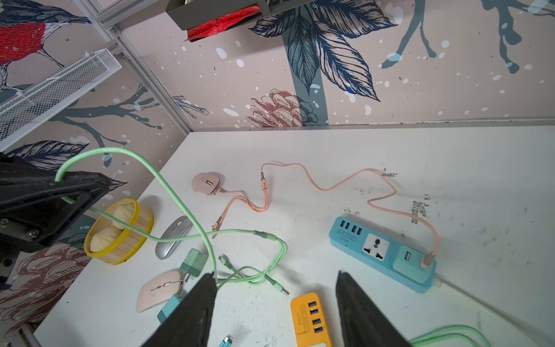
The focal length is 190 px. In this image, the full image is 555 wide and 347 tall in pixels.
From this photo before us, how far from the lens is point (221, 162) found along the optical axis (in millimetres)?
660

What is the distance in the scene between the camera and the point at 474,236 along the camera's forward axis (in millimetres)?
319

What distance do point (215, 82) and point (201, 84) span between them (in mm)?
65

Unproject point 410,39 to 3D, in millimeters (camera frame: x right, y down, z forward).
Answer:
(281, -255, 404)

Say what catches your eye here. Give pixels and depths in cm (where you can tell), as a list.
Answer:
- blue power strip (375, 249): 32.7 cm
- pink cable (330, 188)

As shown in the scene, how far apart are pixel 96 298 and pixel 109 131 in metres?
0.469

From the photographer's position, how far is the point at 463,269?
300 mm

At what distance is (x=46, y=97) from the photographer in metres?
0.491

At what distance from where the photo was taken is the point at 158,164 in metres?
0.810

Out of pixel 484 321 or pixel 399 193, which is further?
pixel 399 193

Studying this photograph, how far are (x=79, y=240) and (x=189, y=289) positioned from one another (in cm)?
46.2

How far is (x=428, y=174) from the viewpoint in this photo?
0.405 m

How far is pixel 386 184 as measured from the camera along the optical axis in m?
0.422

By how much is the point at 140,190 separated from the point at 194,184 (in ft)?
1.069

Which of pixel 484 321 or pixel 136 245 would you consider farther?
pixel 136 245

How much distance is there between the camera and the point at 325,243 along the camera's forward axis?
15.41 inches

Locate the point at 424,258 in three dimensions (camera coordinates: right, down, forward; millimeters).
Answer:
(188, 103, 246)

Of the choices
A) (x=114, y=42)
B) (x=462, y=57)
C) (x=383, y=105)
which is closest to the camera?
(x=462, y=57)
